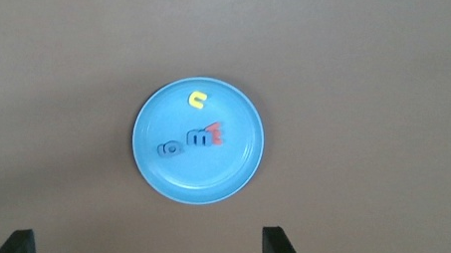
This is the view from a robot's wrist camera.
Input: Looking at the picture, what's the actual width of the blue plate at pixel <198, 131>? (Unit: cm)
Output: 19.8
